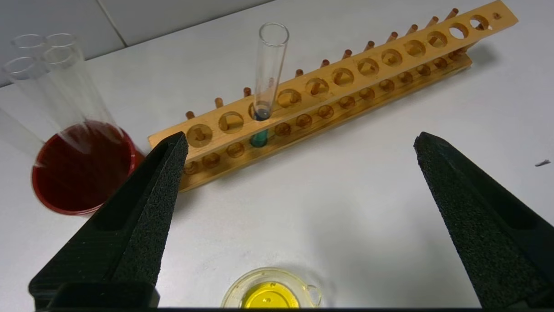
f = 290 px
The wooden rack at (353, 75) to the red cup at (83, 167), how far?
27 centimetres
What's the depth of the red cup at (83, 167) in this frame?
27 centimetres
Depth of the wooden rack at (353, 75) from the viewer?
29 centimetres
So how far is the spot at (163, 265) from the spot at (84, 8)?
30 centimetres
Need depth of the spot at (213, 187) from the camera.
33 centimetres
